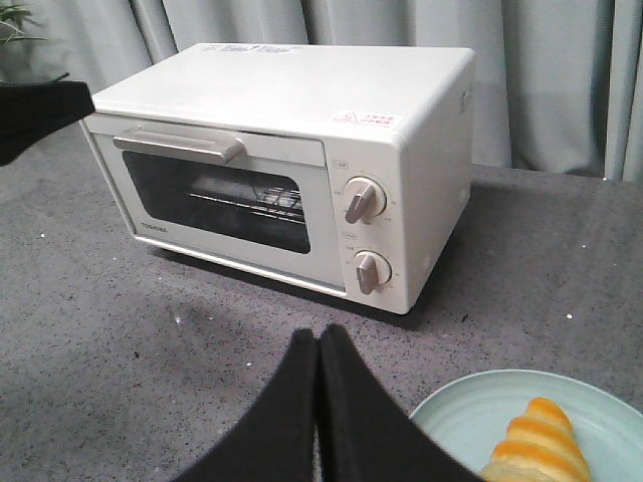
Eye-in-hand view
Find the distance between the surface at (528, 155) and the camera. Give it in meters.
0.697 m
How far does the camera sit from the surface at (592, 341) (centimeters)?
42.8 cm
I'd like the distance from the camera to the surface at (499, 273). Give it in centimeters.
51.2 cm
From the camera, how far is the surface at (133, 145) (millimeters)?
458 mm
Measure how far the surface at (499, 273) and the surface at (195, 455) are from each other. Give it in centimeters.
33.6 cm
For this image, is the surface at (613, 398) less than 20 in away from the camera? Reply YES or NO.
YES
